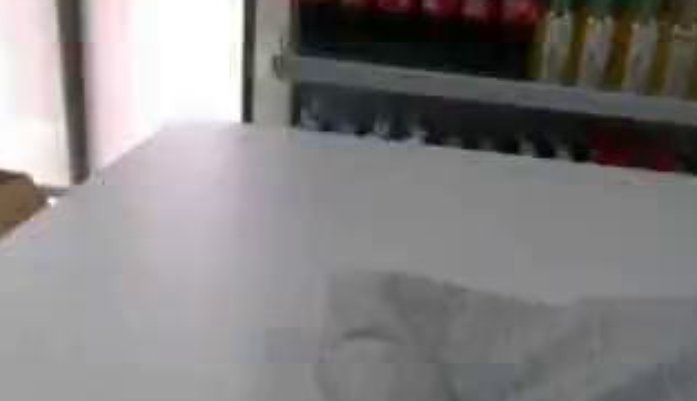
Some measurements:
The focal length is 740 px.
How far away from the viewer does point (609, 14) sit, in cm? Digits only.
128.3
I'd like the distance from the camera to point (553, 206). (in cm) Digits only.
47.1
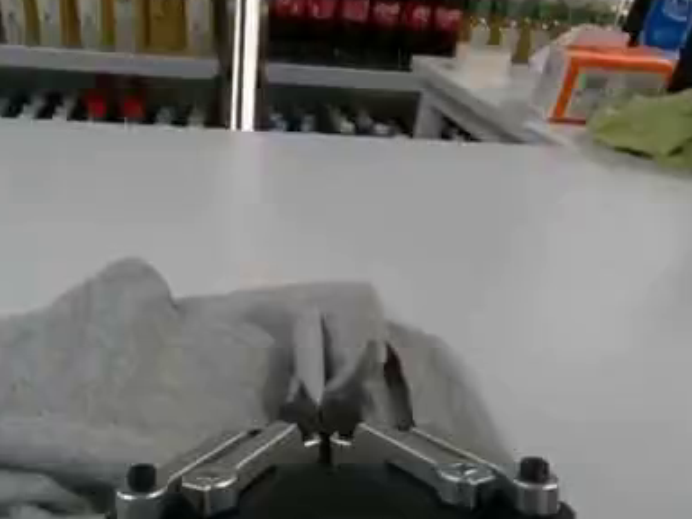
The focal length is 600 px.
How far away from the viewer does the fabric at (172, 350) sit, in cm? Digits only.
26.9
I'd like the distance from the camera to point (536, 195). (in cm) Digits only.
53.9
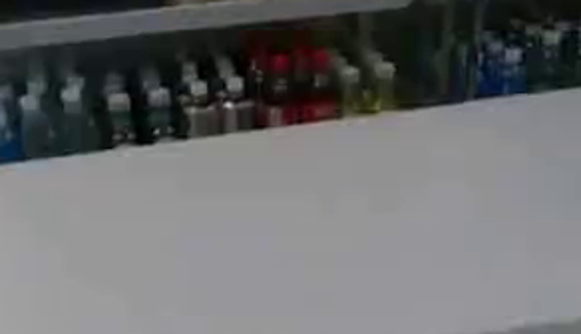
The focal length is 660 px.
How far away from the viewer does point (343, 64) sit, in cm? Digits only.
126.2
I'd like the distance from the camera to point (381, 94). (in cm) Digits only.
130.7
